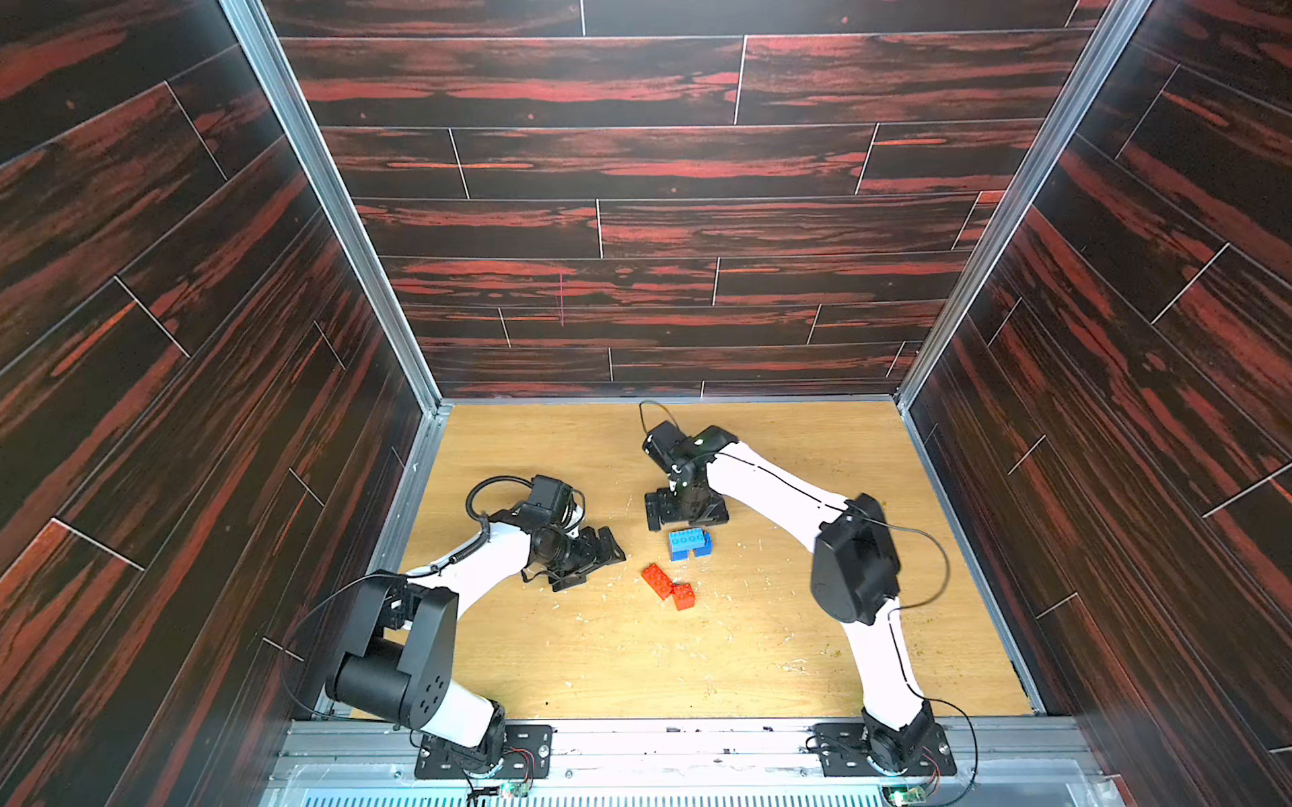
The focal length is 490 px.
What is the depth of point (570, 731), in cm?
78.6
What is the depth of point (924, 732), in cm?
66.5
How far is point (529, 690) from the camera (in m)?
0.820
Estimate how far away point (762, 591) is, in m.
0.918
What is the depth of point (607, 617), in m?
0.891
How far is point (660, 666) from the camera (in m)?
0.840
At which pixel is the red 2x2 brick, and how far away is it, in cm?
(685, 596), 87.4 cm
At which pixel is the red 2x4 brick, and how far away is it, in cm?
(660, 584), 91.0 cm
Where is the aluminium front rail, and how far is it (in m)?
(759, 764), 0.745 m
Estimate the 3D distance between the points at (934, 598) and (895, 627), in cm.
8.9
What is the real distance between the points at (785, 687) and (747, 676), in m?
0.062
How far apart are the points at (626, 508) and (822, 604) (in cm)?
51.2
